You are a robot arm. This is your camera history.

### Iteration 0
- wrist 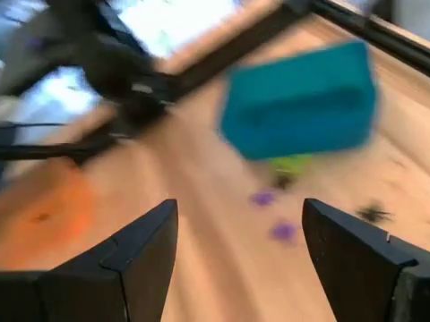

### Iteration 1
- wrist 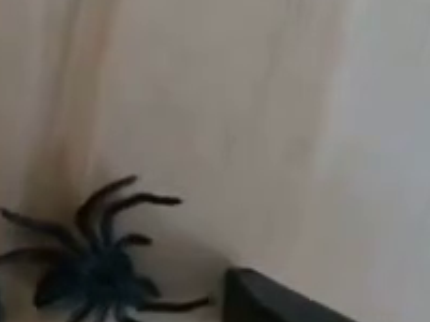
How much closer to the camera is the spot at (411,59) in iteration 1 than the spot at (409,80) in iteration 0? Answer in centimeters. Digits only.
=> 25.2
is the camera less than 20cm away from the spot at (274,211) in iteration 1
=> Yes
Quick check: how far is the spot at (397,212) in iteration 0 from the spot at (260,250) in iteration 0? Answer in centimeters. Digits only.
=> 14.6
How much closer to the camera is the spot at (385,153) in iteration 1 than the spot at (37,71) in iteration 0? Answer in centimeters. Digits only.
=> 70.3
